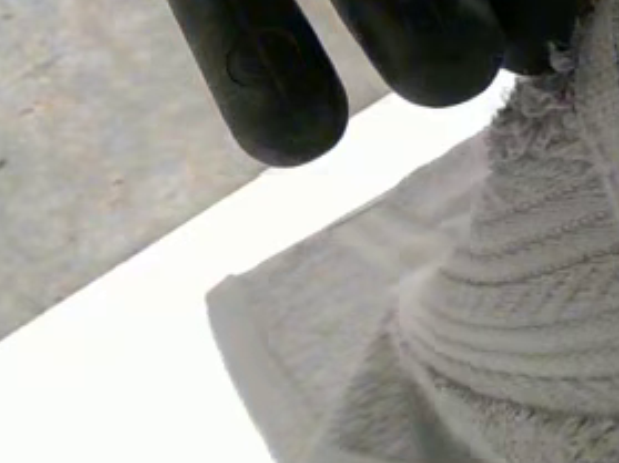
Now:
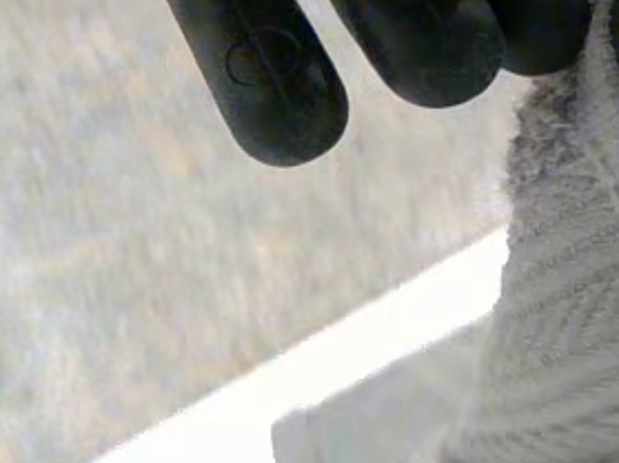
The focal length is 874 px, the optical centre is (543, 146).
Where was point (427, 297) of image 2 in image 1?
[81, 309]
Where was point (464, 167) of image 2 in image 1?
[124, 175]
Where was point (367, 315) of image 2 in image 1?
[23, 332]
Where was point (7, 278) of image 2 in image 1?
out of view
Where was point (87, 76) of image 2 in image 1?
out of view
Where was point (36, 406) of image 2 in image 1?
out of view
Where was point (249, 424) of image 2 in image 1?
out of view
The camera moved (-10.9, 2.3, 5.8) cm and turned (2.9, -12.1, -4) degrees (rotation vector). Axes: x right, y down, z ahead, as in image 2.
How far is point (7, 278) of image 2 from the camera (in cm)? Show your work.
In image 1: out of view, so can't triangulate
Depth by eye ~ 50.4 cm
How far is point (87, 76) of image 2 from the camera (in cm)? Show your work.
In image 1: out of view, so can't triangulate
Depth by eye ~ 51.6 cm
